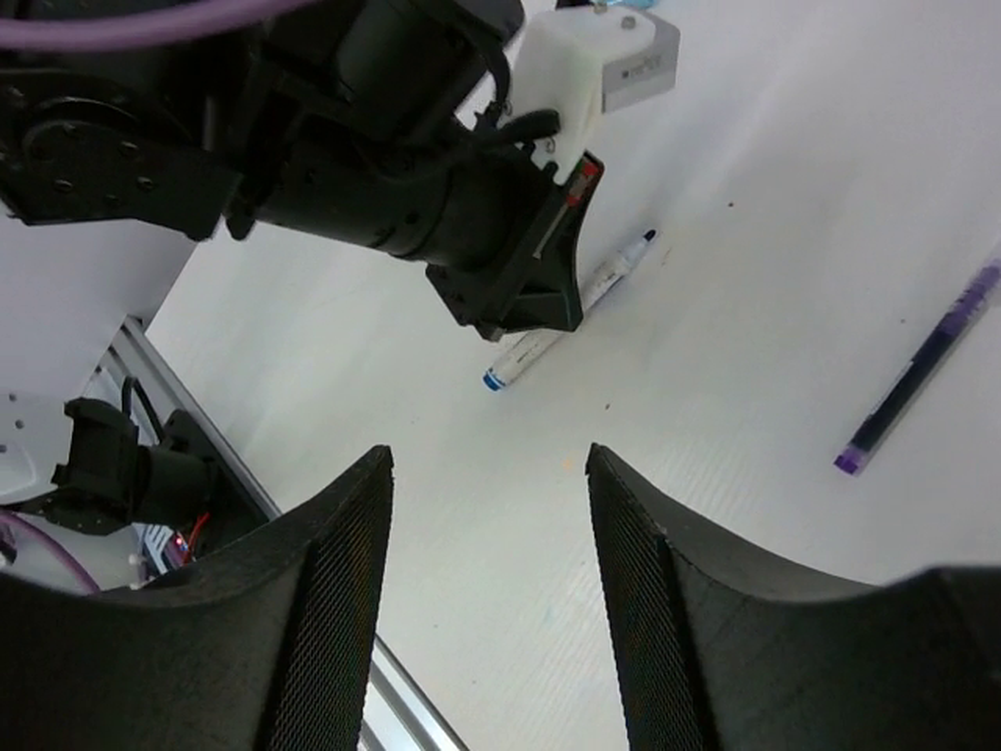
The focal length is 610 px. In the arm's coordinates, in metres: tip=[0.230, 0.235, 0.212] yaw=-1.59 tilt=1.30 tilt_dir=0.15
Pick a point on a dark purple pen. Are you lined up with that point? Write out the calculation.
Dark purple pen: at (972, 304)
Going straight down, the gripper lands at: (703, 546)
Error right in the picture: about 0.134 m
Error up in the picture: about 0.095 m
Picture right, in the arm's axes = (cos(yaw), sin(yaw)) = (cos(-1.59), sin(-1.59)) = (-0.019, -1.000)
Picture up, in the arm's axes = (-sin(yaw), cos(yaw)) = (1.000, -0.019)
Move = error right * picture right + error up * picture up = 0.134 * (-0.019, -1.000) + 0.095 * (1.000, -0.019) = (0.092, -0.136) m
Goal = tip + move = (0.230, 0.235) + (0.092, -0.136) = (0.322, 0.099) m
Distance to move = sqrt(0.092^2 + (-0.136)^2) = 0.164 m
Lined up (within 0.02 m)? 0.164 >= 0.02, so no
